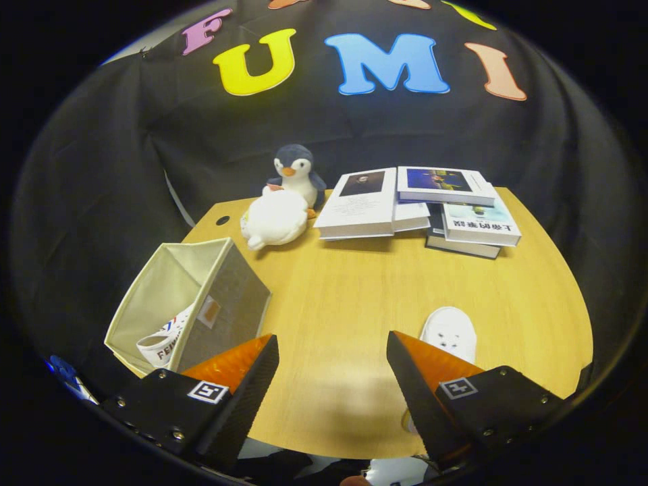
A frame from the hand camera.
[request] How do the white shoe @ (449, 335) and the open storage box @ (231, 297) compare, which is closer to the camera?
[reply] white shoe
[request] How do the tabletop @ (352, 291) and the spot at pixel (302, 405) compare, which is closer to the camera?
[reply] spot at pixel (302, 405)
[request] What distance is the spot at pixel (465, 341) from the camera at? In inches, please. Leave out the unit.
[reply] 8.9
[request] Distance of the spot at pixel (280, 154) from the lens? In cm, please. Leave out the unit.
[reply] 53.3
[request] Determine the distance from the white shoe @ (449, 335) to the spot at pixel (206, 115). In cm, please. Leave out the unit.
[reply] 104.5
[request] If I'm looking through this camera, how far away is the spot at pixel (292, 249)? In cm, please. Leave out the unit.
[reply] 52.9
